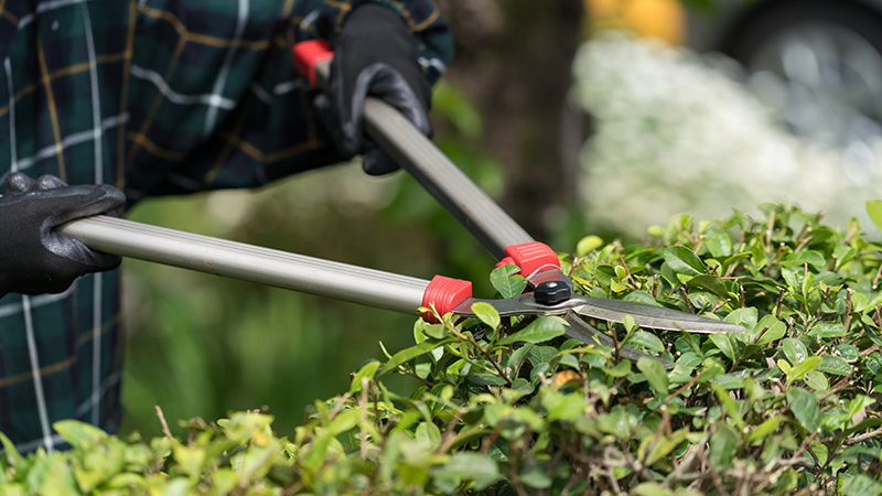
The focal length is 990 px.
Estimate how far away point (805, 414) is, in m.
0.591
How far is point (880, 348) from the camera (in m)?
0.679
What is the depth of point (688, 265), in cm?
71.2
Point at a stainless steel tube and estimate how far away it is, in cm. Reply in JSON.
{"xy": [251, 262], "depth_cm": 75.5}
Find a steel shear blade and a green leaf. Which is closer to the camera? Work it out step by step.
Steel shear blade: pixel (603, 313), depth ≈ 68.2 cm
Green leaf: pixel (412, 354), depth ≈ 61.0 cm
Depths: 61.0 < 68.2
Closer to the camera: green leaf
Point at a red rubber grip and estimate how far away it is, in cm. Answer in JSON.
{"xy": [531, 257], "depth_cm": 75.7}
